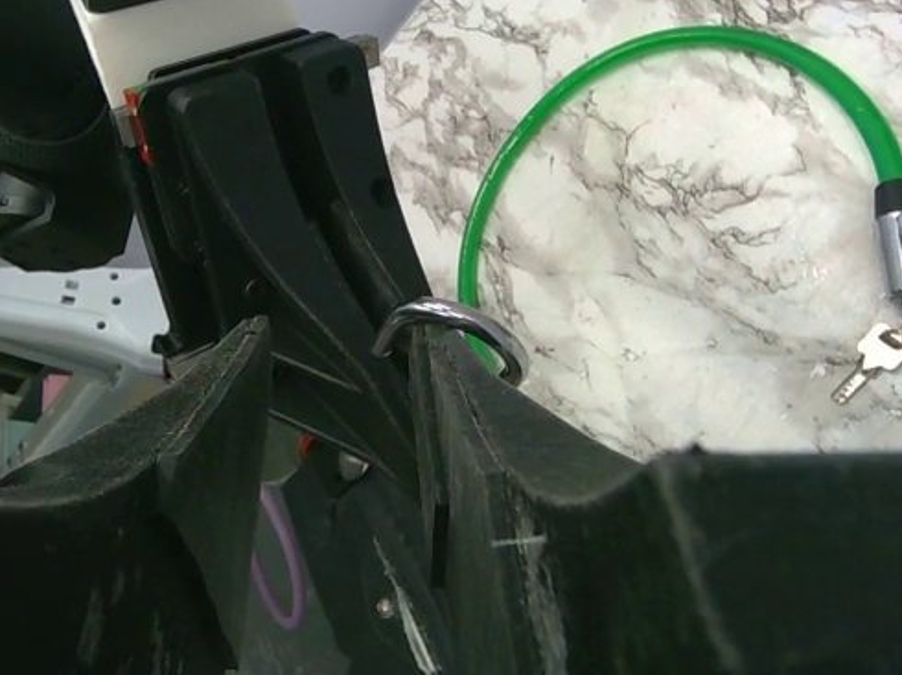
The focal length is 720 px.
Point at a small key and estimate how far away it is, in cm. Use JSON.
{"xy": [880, 348], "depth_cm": 32.3}
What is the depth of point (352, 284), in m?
0.19
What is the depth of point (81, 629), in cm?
6.0
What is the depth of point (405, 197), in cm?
59.8
